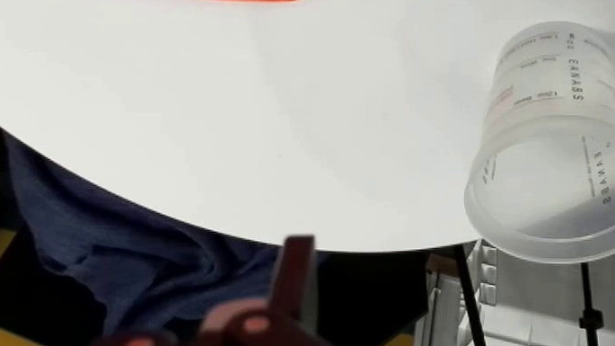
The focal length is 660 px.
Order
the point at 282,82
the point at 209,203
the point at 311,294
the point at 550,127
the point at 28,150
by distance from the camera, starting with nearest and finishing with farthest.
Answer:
the point at 311,294, the point at 550,127, the point at 282,82, the point at 209,203, the point at 28,150

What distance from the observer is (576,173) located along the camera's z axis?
14.76 inches

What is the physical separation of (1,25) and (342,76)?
0.788ft

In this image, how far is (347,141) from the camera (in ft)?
1.583

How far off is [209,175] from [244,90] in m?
0.100

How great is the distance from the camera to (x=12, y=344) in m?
1.296

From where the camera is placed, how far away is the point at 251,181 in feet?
1.757

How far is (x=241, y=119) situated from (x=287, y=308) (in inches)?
14.67

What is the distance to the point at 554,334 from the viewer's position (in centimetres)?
131.4

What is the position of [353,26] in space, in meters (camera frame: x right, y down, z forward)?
(0.029, -0.091, 0.411)

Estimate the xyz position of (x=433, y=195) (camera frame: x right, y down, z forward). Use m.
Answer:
(0.098, 0.017, 0.507)

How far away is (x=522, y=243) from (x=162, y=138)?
0.289 m

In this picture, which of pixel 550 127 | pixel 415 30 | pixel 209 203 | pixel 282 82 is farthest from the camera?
pixel 209 203

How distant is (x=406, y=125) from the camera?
0.459 metres

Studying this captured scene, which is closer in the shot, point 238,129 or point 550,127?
point 550,127

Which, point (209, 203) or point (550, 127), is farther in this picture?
point (209, 203)

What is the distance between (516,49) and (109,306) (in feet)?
1.935

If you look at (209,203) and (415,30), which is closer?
(415,30)

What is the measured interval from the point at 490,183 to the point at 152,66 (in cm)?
25.0

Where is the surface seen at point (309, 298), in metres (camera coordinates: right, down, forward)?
(0.001, 0.025, 0.133)

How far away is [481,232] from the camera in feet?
1.153

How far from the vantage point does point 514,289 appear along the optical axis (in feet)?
4.496

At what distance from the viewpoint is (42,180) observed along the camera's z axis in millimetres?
676
